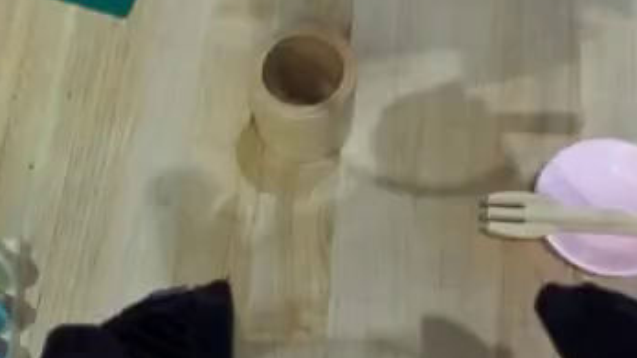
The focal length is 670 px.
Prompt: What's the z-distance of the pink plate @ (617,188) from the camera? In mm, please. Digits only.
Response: 373

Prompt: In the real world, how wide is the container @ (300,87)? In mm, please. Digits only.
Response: 52

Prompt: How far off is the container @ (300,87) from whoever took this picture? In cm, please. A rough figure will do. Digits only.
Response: 39

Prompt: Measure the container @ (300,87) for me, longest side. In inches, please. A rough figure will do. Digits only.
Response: 3

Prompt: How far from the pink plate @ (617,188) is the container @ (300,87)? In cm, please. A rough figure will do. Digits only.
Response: 19

